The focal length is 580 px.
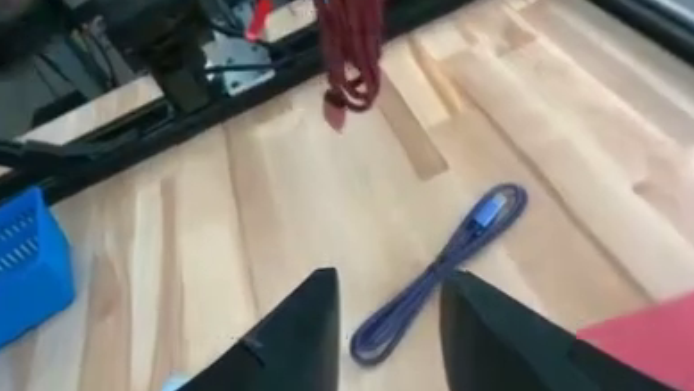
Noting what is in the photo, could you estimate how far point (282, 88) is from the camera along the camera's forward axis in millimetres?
580

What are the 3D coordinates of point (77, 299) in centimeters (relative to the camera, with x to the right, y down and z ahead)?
(-22.2, 8.5, 47.4)

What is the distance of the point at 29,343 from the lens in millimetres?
457

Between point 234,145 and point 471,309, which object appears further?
point 234,145

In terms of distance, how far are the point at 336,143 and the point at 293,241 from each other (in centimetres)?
10.5

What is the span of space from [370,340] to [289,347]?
0.931ft

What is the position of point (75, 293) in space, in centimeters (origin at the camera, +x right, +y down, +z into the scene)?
(-22.5, 8.1, 47.9)

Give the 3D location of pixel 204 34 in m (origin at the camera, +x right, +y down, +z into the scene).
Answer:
(-0.139, -0.157, 0.566)

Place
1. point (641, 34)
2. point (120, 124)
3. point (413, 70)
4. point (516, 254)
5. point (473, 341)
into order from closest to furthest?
point (473, 341), point (516, 254), point (641, 34), point (413, 70), point (120, 124)

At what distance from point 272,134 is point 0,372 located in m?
0.29

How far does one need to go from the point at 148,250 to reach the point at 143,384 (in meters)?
0.13

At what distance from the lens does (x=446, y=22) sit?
0.56m

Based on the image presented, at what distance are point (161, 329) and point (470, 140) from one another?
0.27 m

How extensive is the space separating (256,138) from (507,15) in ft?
0.85

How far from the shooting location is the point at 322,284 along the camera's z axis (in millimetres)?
96

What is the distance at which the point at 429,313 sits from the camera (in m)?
0.35

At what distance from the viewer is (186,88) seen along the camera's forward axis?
1.844ft

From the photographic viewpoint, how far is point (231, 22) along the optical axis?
599 millimetres

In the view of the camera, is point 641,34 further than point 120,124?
No

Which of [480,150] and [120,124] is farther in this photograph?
[120,124]

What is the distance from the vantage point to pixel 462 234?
37.8 cm

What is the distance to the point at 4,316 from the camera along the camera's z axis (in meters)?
0.45

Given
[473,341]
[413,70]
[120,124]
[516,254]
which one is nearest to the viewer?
[473,341]
